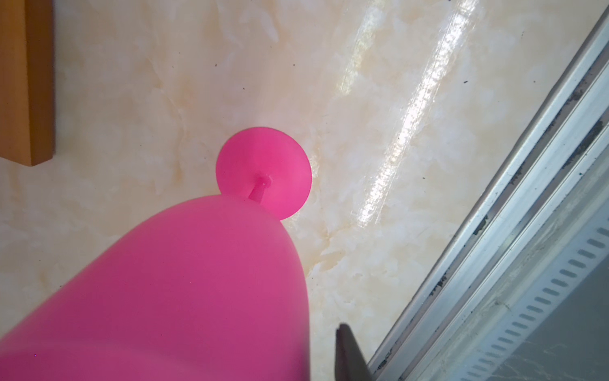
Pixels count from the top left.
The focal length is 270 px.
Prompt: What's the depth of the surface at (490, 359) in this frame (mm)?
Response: 284 millimeters.

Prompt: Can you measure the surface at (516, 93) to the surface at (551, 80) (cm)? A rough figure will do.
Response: 2 centimeters.

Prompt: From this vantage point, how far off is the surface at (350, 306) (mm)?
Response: 268 millimeters.

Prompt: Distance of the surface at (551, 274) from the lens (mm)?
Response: 238 millimeters.

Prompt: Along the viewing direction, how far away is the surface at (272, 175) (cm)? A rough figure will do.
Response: 21 centimeters.

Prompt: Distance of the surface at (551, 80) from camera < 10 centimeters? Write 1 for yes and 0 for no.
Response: 0

